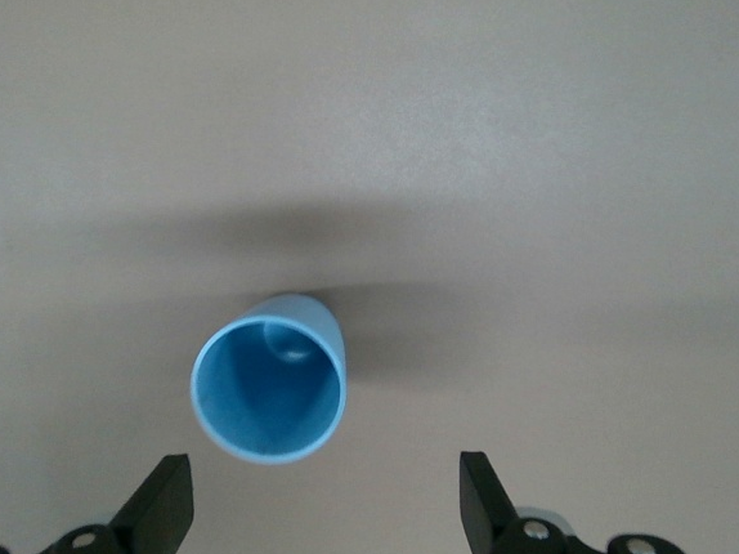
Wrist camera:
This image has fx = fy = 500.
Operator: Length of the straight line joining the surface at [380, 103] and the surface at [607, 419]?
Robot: 26.8 centimeters.
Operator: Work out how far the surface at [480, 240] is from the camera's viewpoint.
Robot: 33.3 centimeters.
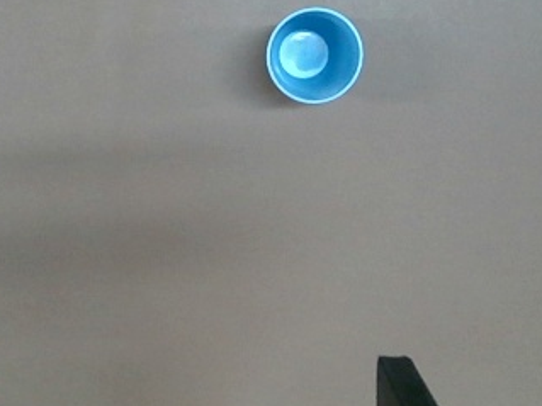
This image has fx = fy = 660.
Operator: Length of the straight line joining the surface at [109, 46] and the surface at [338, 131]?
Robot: 24.1 centimeters.
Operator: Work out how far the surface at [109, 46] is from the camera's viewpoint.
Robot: 62.6 centimeters.
